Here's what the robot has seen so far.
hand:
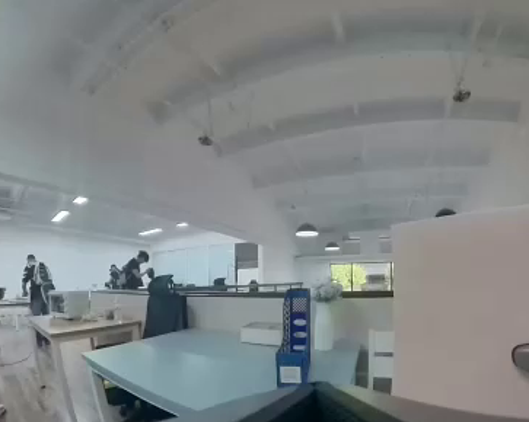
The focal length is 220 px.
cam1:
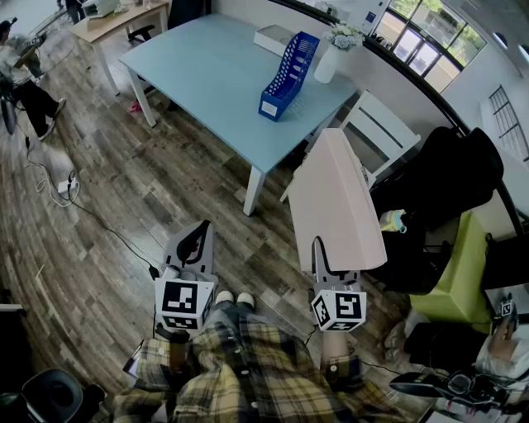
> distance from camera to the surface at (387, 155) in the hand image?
The camera is 4.02 m from the surface at (387, 155) in the hand image.
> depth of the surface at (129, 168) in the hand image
The depth is 3.47 m.
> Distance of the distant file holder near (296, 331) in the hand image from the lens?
The depth is 0.76 m.
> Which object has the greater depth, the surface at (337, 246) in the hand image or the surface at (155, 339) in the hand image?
That's the surface at (337, 246) in the hand image.
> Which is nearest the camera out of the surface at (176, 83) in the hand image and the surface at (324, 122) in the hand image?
the surface at (176, 83) in the hand image
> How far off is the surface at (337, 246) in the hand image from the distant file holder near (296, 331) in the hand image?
roughly 6.26 m
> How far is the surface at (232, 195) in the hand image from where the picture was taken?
The surface at (232, 195) in the hand image sits about 5.20 m away.
